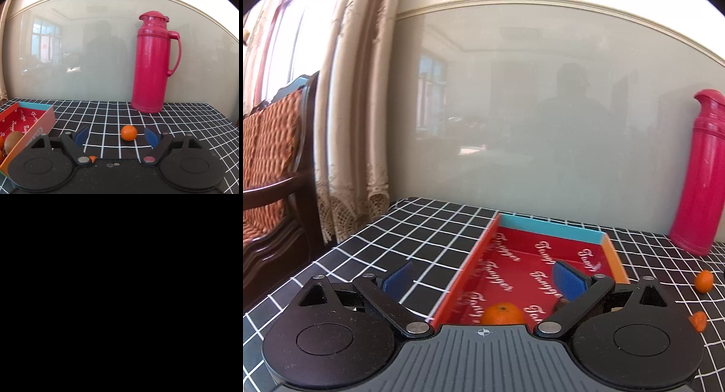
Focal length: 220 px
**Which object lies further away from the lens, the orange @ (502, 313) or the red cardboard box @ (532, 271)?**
Of the orange @ (502, 313) and the red cardboard box @ (532, 271), the more distant from the viewpoint is the red cardboard box.

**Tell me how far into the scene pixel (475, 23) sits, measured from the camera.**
The depth at pixel (475, 23) is 0.423 m.

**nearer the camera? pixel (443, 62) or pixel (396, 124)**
Of the two, pixel (443, 62) and pixel (396, 124), the one nearest the camera is pixel (443, 62).

